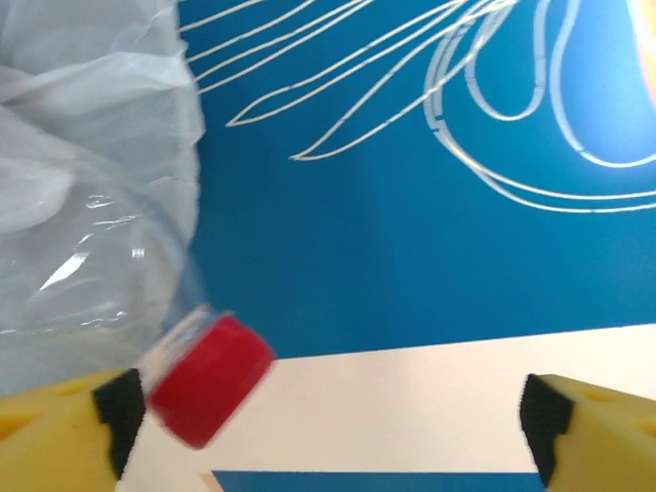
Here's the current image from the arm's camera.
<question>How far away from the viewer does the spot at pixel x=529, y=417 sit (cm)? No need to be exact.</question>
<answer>9 cm.</answer>
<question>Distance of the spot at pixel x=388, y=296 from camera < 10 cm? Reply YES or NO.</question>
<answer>NO.</answer>
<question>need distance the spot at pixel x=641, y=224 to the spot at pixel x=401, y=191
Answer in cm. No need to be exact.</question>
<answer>12 cm.</answer>
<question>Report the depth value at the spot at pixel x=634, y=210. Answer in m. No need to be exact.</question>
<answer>0.19 m.</answer>
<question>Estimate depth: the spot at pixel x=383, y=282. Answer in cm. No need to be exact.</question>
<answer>24 cm.</answer>
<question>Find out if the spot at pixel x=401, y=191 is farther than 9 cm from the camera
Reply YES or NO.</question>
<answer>YES.</answer>
